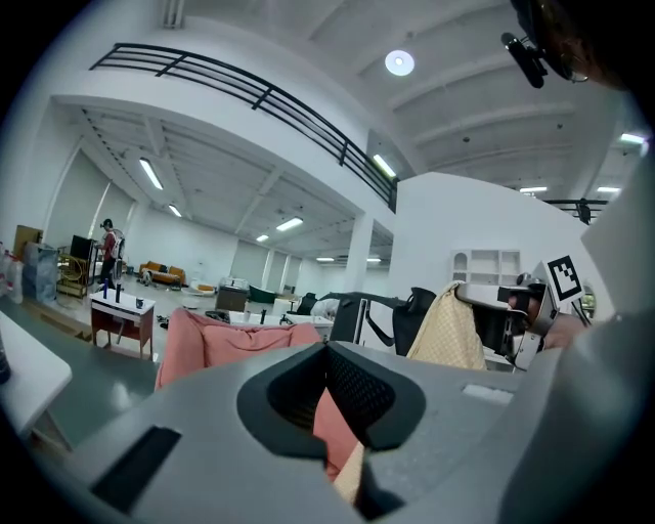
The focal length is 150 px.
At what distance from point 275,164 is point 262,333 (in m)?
1.847

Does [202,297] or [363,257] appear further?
[202,297]

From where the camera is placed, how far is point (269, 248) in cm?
611.4

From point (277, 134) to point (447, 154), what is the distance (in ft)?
18.485

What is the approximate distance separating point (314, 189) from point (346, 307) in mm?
1983

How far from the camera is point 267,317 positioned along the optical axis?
1897 millimetres

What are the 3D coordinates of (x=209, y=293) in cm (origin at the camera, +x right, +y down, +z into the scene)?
(-412.9, 106.1, 462.6)

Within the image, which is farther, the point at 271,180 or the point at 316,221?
the point at 316,221

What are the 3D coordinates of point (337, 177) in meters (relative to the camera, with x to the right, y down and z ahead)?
(0.148, -1.223, 2.038)

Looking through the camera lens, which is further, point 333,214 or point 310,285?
point 310,285

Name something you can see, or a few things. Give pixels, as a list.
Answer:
- garment [448, 330]

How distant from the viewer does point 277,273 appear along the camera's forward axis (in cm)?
623.9

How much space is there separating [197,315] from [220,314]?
3.561 metres

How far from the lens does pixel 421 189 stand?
2.706 m

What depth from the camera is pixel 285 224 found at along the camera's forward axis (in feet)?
11.456

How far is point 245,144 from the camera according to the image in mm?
1341

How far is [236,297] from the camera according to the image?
3735mm

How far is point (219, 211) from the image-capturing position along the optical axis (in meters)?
4.040
